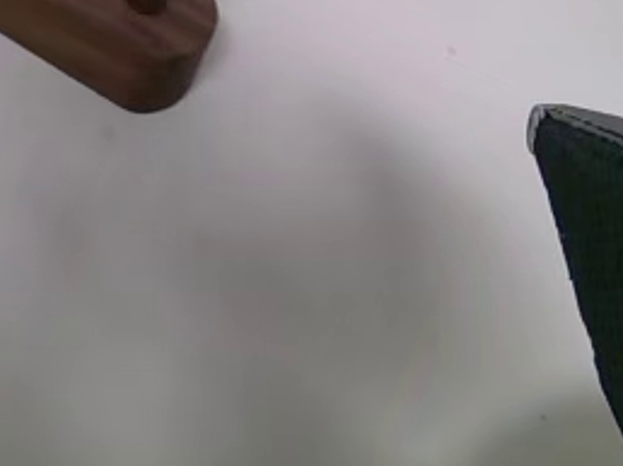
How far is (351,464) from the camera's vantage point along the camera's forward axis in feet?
0.52

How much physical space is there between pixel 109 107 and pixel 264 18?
0.04m

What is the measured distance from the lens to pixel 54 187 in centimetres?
16.1

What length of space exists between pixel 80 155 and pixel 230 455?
56 millimetres

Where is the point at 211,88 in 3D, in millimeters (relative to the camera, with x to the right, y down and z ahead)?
(-19, -27, 181)

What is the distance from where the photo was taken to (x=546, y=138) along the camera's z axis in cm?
10.6

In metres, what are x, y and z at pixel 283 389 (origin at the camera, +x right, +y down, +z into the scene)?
(-0.005, 0.025, 0.159)

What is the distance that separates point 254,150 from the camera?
17.8cm

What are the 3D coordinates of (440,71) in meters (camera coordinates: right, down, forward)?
(0.026, -0.033, 0.201)

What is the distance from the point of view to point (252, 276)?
16.6 centimetres

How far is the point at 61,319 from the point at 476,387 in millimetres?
69

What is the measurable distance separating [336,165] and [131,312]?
0.05 meters

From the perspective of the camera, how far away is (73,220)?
16.0 cm

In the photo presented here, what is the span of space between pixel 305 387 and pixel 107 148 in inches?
2.08

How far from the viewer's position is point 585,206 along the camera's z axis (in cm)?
10.0

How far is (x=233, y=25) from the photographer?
0.19 metres

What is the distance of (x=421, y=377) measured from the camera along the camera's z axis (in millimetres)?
168
